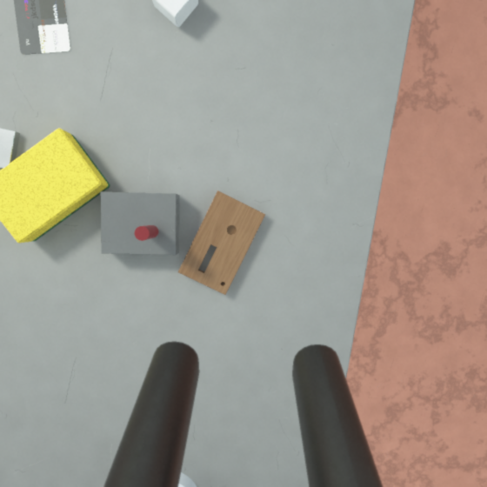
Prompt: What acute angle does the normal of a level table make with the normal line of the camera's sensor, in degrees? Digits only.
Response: 5

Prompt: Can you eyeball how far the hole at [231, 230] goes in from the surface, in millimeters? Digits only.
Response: 4

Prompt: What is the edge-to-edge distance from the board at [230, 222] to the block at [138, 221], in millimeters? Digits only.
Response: 9

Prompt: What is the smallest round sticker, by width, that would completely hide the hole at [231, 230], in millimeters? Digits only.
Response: 11

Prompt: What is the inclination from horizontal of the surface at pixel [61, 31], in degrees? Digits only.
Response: 0

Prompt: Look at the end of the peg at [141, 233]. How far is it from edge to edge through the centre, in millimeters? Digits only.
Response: 14

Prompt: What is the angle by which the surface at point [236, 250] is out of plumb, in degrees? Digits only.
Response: 90

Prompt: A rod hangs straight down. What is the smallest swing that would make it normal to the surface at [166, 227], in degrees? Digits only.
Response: 0

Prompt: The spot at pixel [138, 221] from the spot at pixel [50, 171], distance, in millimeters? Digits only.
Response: 104

